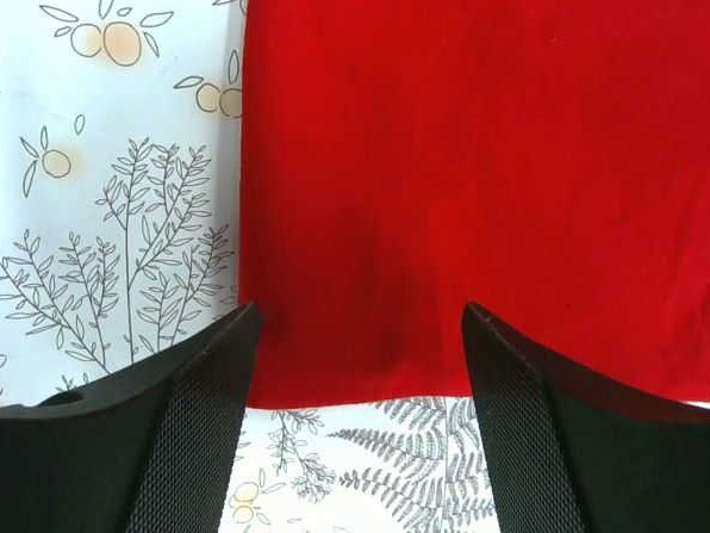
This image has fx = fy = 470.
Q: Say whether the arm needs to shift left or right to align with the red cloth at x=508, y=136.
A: right
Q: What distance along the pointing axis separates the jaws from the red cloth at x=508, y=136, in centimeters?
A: 6.5
